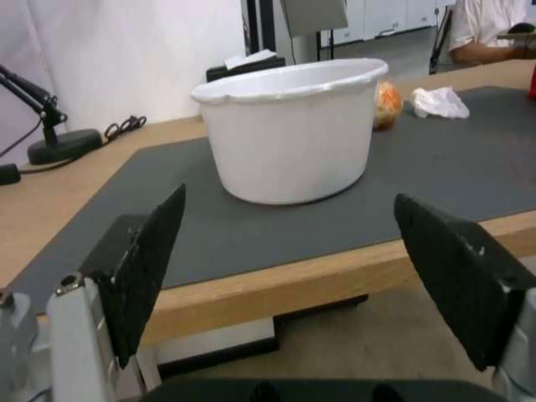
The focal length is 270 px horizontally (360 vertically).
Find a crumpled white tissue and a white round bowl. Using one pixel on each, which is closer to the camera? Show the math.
Crumpled white tissue: pixel (439, 103), depth ≈ 45.2 cm
White round bowl: pixel (290, 128), depth ≈ 24.1 cm
Compare the depths: 24.1 < 45.2
Closer to the camera: white round bowl
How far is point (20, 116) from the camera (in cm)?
70.8
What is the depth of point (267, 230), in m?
0.264
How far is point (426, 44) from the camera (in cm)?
298.7
